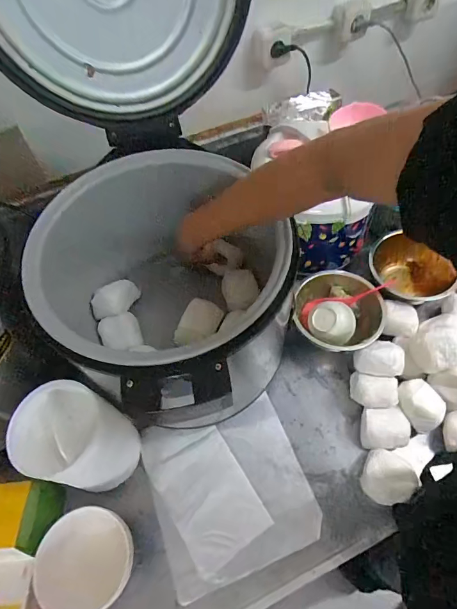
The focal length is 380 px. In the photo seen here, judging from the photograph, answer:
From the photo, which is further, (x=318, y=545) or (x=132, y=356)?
(x=318, y=545)

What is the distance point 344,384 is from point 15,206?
71.0cm

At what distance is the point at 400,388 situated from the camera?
65.8cm

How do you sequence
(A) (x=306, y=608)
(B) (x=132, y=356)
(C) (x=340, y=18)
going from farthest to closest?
(A) (x=306, y=608) → (C) (x=340, y=18) → (B) (x=132, y=356)

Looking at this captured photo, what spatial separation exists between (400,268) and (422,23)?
79.7 cm

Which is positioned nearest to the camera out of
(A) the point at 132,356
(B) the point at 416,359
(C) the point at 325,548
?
(A) the point at 132,356

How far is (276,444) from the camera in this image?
0.67 m

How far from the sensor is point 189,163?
57.3 cm

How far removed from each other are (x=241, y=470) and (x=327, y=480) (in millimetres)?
145

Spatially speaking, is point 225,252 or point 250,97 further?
point 250,97

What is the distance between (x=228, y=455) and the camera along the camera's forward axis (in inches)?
26.14

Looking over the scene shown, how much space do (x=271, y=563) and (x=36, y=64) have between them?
0.79 m

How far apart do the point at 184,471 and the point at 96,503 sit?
14.7 centimetres

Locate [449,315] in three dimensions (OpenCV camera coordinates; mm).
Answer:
(396, 20, 675)

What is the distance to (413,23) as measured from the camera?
3.467 feet

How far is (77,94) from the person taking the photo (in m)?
0.54

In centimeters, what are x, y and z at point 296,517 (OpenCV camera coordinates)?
(10.9, 34.2, 60.6)

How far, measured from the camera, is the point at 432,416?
60.9cm

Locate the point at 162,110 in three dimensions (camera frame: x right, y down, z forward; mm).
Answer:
(-99, -289, 563)

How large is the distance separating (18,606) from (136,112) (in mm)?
731

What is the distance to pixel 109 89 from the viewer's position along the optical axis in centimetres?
53.3

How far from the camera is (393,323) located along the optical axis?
2.314 ft

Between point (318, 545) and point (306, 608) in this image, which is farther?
point (306, 608)
